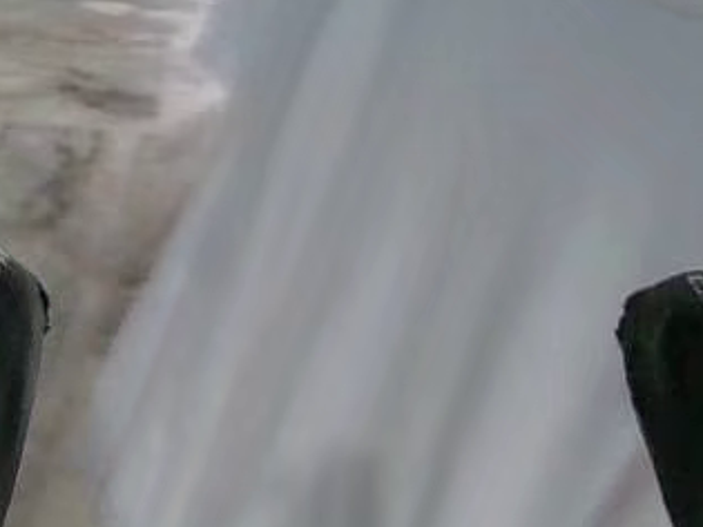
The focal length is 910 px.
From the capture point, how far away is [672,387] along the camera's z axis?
95 millimetres

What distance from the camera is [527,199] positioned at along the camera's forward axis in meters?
0.424

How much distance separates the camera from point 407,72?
45.4cm

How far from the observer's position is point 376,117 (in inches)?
18.54

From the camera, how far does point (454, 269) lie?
0.458m

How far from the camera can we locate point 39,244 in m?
1.102

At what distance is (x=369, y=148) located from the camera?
0.478m
